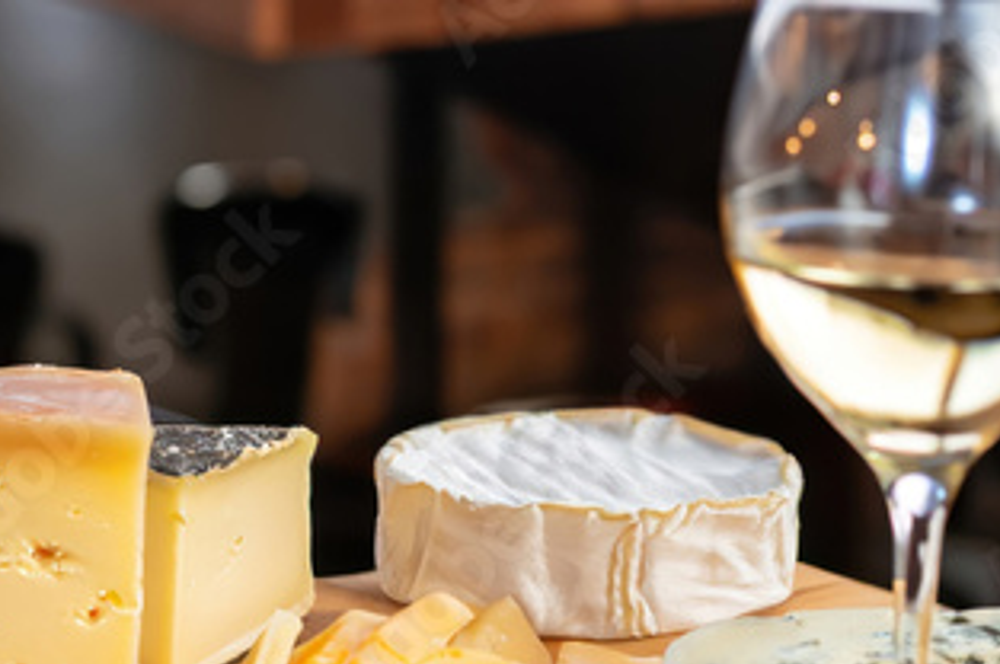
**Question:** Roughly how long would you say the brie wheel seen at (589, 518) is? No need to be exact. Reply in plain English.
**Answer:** 5 inches or so.

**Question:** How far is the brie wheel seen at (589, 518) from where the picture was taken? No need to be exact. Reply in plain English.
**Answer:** Depth: 36 inches.

